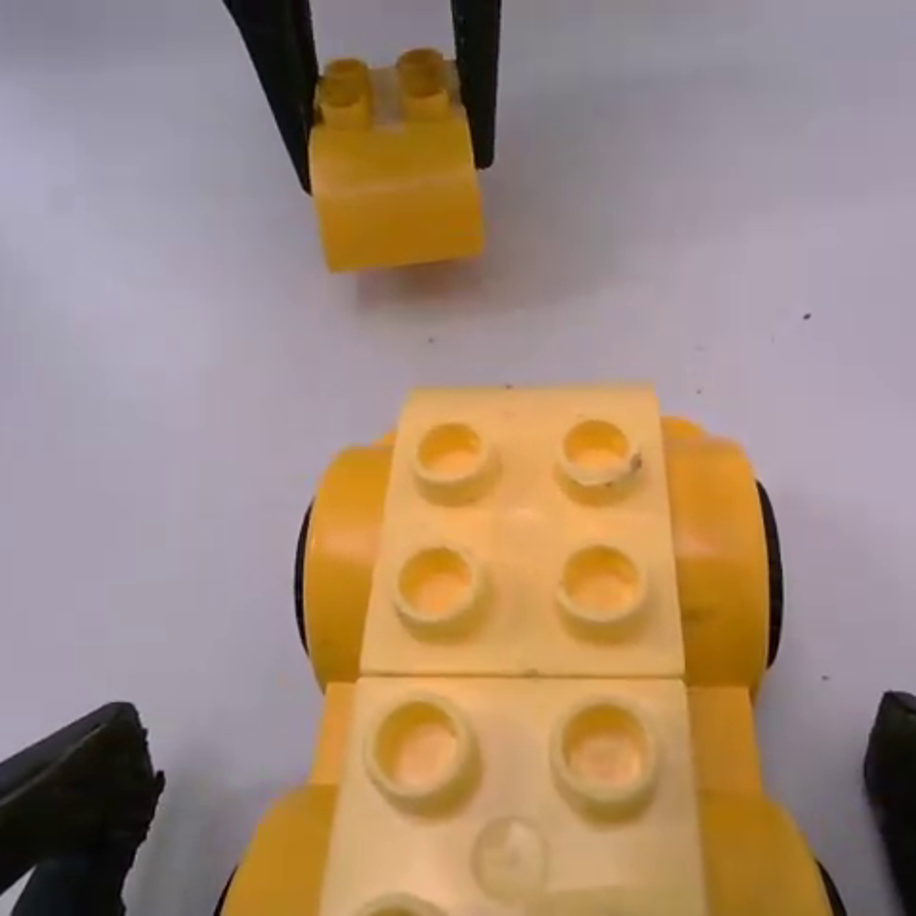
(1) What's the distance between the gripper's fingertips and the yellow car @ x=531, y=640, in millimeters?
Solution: Looks like 27 mm.
